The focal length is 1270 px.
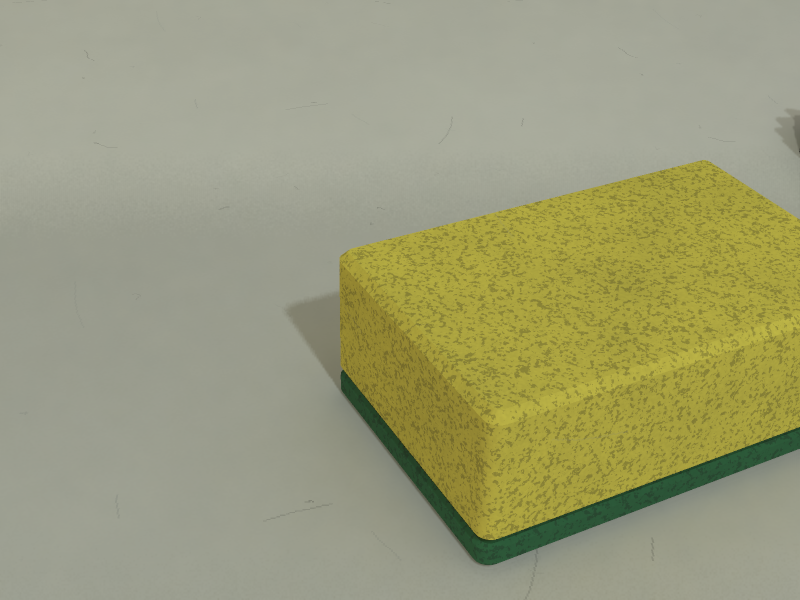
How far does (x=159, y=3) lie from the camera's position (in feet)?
1.700

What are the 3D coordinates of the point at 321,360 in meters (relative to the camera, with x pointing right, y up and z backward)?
(-0.019, -0.015, -0.314)

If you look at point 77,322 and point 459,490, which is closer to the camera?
point 459,490

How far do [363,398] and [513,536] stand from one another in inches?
2.15

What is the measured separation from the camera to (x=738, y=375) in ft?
0.859

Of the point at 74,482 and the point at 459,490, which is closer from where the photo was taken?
the point at 459,490

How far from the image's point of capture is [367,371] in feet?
0.931

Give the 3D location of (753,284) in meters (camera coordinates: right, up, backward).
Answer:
(0.076, 0.003, -0.274)

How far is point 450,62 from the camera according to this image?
1.548 feet

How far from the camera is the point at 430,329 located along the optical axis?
0.257m

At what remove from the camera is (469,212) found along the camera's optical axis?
37.7 centimetres

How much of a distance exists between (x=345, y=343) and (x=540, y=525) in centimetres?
6.4

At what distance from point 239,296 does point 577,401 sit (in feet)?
0.408

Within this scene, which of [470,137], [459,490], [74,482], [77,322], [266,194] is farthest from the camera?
[470,137]

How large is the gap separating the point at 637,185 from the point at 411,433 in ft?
0.293

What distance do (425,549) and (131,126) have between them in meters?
0.217

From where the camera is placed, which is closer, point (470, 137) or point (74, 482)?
point (74, 482)

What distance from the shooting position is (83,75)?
45.7 cm

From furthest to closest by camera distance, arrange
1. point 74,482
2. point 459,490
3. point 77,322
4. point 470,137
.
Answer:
point 470,137 → point 77,322 → point 74,482 → point 459,490

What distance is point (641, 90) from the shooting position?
453 millimetres

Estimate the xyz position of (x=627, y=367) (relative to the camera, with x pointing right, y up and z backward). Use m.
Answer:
(0.044, -0.013, -0.248)

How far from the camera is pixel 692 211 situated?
0.984ft

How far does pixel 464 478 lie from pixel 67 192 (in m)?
0.188
